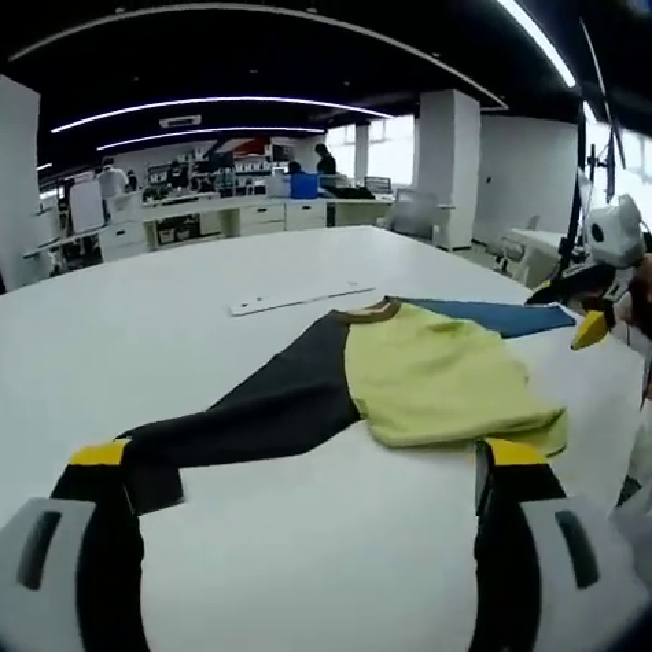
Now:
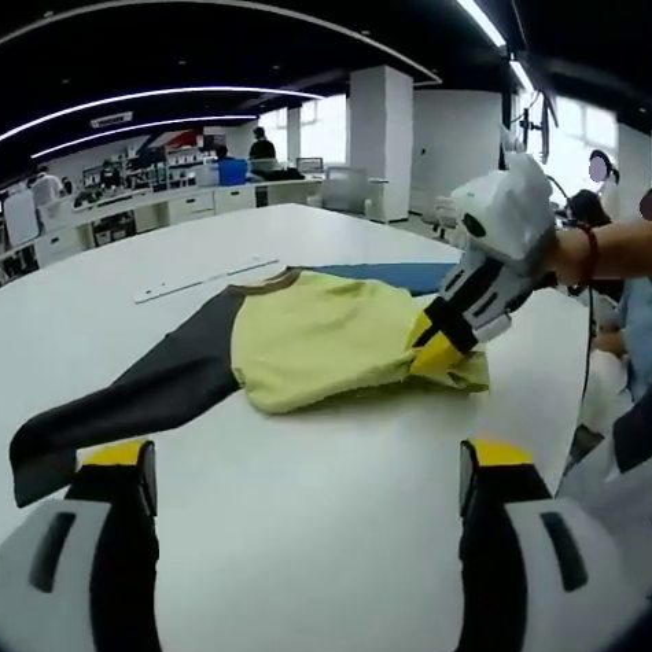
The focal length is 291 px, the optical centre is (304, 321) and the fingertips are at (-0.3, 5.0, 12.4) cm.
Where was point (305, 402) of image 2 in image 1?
[429, 441]
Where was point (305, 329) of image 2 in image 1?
[417, 365]
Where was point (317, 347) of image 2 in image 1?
[433, 386]
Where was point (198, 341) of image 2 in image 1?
[311, 365]
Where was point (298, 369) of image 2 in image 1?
[419, 407]
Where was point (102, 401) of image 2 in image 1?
[221, 419]
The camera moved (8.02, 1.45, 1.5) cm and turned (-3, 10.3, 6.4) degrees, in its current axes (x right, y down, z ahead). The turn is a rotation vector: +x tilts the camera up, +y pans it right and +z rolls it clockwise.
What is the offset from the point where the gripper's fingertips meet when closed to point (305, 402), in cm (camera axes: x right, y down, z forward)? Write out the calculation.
Same point in image 1: (429, 441)
Lens distortion: too large to triangulate
Depth ≈ 25.1 cm
Right of the camera ≈ 0.1 cm
Down from the camera ≈ 7.2 cm
From the fingertips = (right, down, depth) - fingertips = (0.1, 7.2, 25.1) - (-0.3, 5.0, 12.4) = (0.4, 2.2, 12.7) cm
Between the fingers? no
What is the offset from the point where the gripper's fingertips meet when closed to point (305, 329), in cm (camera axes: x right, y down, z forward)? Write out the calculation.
Same point in image 1: (417, 365)
Lens distortion: too large to triangulate
Depth ≈ 35.1 cm
Right of the camera = (x - centre x) × depth / focal length = (305 - 304) × 35.1 / 291 = 0.1 cm
Down from the camera = (y - centre y) × depth / focal length = (329 - 321) × 35.1 / 291 = 1.0 cm
From the fingertips = (right, down, depth) - fingertips = (0.1, 1.0, 35.1) - (-0.3, 5.0, 12.4) = (0.4, -4.0, 22.7) cm
Between the fingers? no
